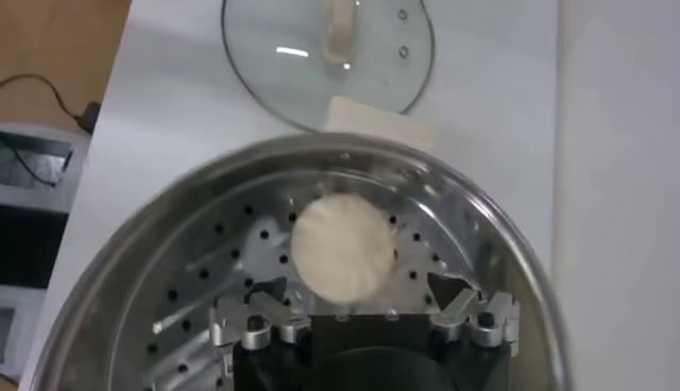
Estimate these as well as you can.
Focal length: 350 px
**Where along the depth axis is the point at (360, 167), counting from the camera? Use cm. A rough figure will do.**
26cm

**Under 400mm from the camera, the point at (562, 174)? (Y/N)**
N

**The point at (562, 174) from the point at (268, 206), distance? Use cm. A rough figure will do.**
44cm

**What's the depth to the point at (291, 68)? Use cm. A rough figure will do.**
45cm

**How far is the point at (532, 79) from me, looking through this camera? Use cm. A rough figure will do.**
52cm

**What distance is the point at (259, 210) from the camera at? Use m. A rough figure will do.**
0.27m

